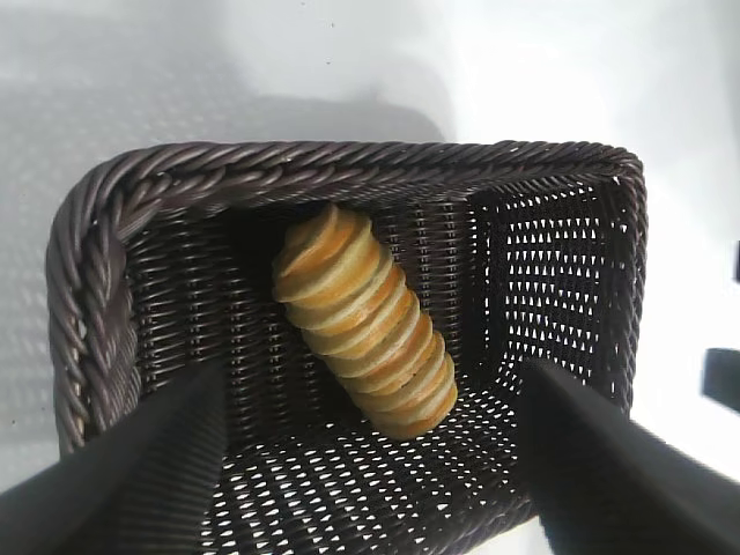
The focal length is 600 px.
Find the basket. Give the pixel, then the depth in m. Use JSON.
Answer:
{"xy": [348, 163], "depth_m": 0.215}

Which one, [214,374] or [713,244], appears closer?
[214,374]

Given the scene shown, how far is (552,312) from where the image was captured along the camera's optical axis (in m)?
0.335

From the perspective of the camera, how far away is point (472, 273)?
1.186ft

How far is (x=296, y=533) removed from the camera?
25.7 centimetres

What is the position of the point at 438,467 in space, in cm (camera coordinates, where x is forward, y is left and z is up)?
(29.8, -3.0, -10.2)

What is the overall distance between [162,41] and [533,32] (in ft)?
0.776

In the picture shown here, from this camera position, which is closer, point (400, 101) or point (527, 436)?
point (527, 436)

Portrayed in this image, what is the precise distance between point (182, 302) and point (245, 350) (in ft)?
0.130

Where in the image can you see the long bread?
(364, 323)

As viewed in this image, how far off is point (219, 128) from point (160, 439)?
215mm

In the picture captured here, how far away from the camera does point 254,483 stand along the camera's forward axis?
0.282 m

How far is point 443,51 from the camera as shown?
34.5cm

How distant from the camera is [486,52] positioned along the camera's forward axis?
1.193 feet

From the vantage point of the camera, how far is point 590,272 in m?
0.313

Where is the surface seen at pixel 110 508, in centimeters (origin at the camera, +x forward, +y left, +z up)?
(6.6, 2.9, -2.7)

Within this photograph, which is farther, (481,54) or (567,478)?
(481,54)

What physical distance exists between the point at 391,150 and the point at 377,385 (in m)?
0.116

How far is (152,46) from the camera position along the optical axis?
0.840 feet
